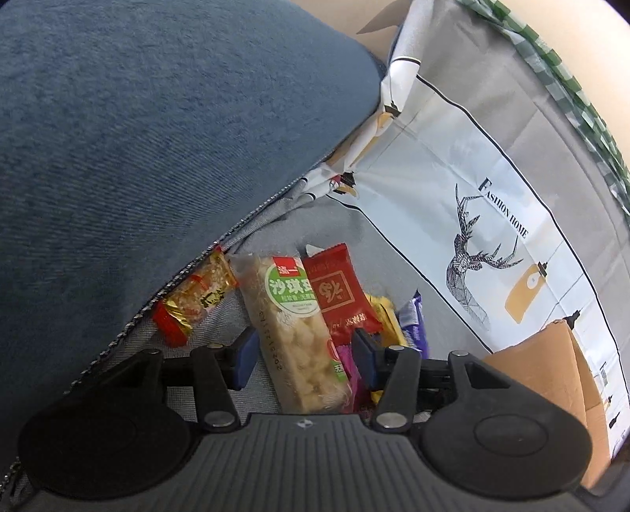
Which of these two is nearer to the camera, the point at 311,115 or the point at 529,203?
the point at 311,115

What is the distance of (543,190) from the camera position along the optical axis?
1.287 ft

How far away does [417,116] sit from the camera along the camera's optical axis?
0.403 m

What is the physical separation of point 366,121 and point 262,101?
0.888 ft

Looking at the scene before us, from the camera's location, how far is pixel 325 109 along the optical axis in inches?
6.91

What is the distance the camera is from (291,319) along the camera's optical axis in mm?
183

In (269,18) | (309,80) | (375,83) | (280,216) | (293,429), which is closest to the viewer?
(293,429)

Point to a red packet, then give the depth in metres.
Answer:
(338,291), 0.230 metres

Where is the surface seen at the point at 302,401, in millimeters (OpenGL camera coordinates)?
(-2, -79, -156)

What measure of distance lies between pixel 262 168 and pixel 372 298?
144 mm

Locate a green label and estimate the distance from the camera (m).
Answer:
(292,299), 0.192 m

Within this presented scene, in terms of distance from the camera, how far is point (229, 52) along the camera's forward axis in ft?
0.248

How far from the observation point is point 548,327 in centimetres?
26.1

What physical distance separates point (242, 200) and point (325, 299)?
10.9 centimetres

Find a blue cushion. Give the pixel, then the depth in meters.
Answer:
[138,138], 0.056 meters

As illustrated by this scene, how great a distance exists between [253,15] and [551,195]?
1.847 feet

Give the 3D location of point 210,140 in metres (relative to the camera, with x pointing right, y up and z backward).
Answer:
(-0.031, 0.039, -0.083)

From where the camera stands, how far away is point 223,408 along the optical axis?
0.064 metres

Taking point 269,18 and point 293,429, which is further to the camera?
point 269,18

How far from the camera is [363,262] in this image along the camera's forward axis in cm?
30.3
